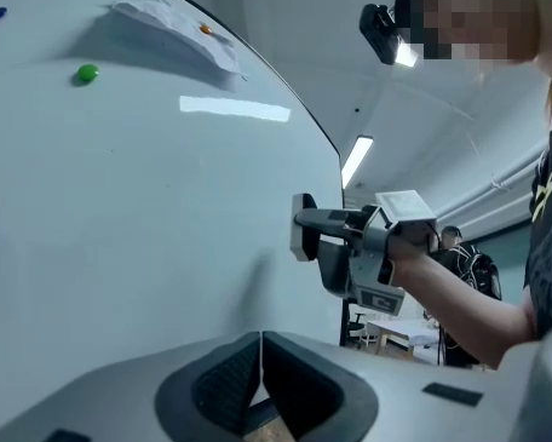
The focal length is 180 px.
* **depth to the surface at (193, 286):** 8.4 inches.
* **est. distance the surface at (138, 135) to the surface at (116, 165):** 2.1 inches.
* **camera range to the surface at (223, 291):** 9.7 inches.
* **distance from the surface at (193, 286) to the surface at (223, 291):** 2.0 inches.
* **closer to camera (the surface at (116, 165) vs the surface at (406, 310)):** The surface at (116, 165).
